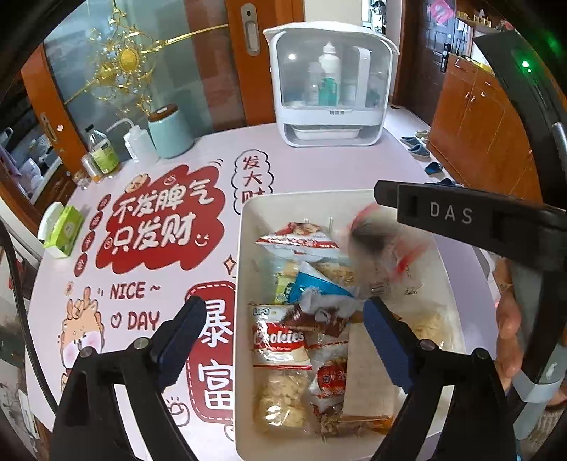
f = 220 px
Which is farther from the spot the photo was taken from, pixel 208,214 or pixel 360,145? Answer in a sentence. Looking at pixel 208,214 and pixel 360,145, the one further back is pixel 360,145.
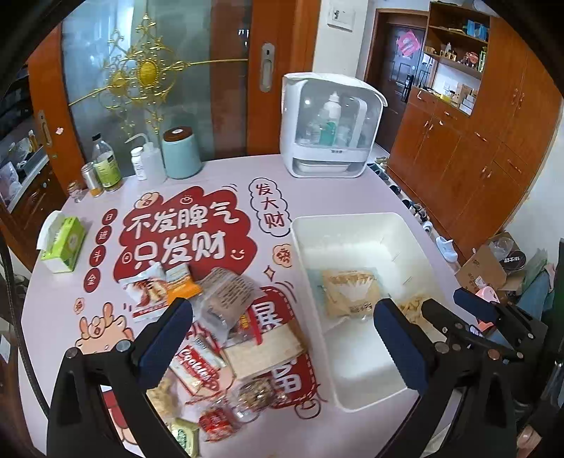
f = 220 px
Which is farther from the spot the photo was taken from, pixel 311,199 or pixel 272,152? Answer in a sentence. Looking at pixel 311,199 and pixel 272,152, the one further back is pixel 272,152.
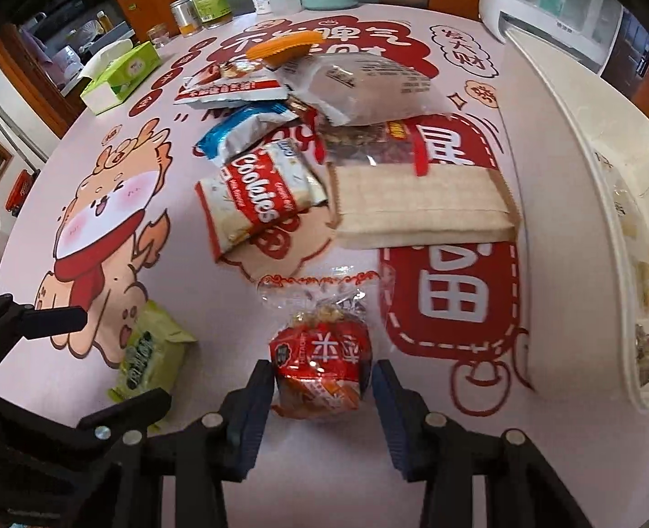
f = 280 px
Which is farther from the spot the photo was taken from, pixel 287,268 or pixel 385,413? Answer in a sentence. Looking at pixel 287,268 and pixel 385,413, the one further back is pixel 287,268.
